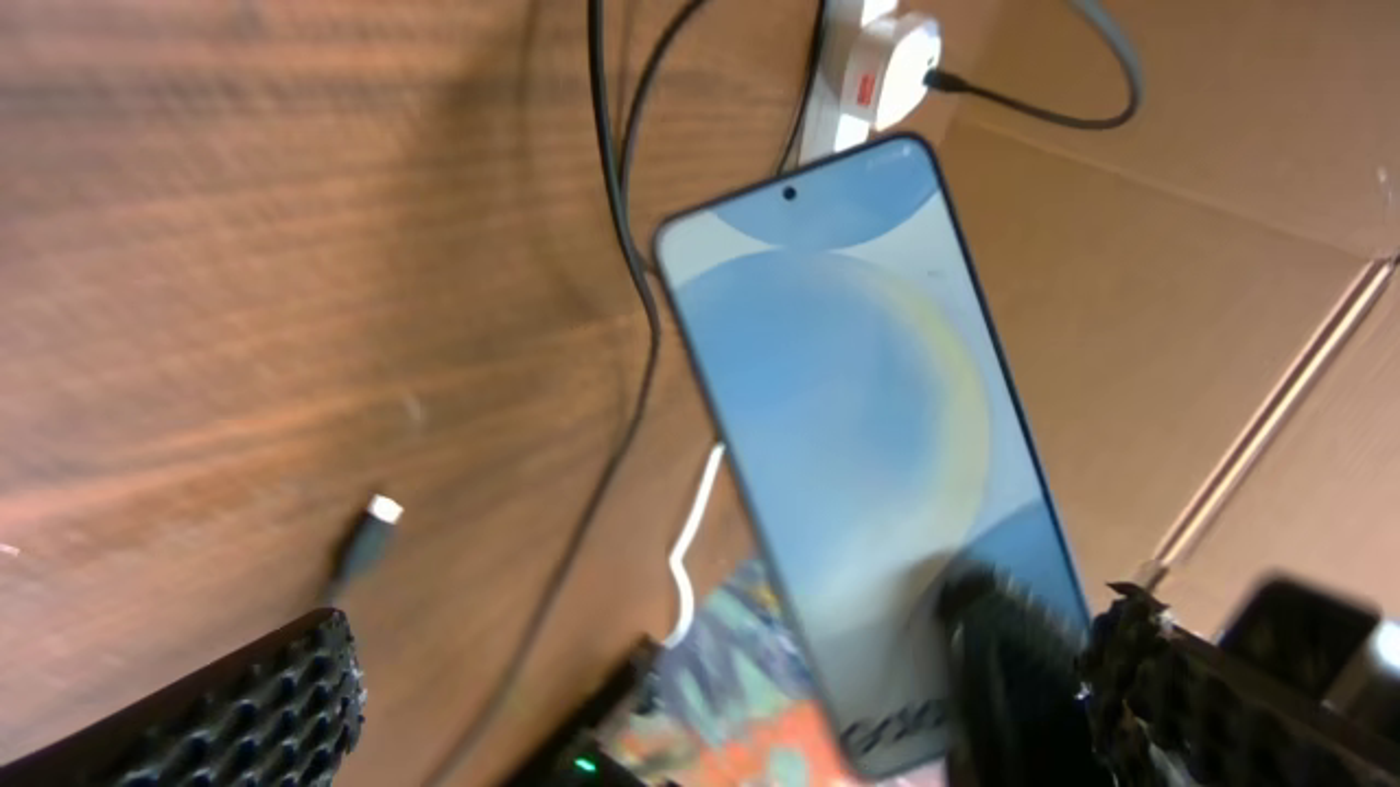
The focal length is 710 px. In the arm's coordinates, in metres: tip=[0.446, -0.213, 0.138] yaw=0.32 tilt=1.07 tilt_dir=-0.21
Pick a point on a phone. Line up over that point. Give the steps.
Phone: at (823, 291)
Going straight down, the gripper lands at: (85, 243)
Offset right in the picture ≈ 0.098 m
Offset up in the picture ≈ -0.028 m
Picture right, in the arm's axes = (cos(yaw), sin(yaw)) = (cos(0.32), sin(0.32)) = (0.949, 0.315)
Picture up, in the arm's axes = (-sin(yaw), cos(yaw)) = (-0.315, 0.949)
Move = offset right × picture right + offset up × picture up = 0.098 × (0.949, 0.315) + (-0.028) × (-0.315, 0.949) = (0.102, 0.004) m
New position = tip + move = (0.446, -0.213) + (0.102, 0.004) = (0.548, -0.209) m
Distance to move = √(0.102² + 0.004²) = 0.102 m
Lined up before moving (within 0.02 m)? 0.102 ≥ 0.02, so no
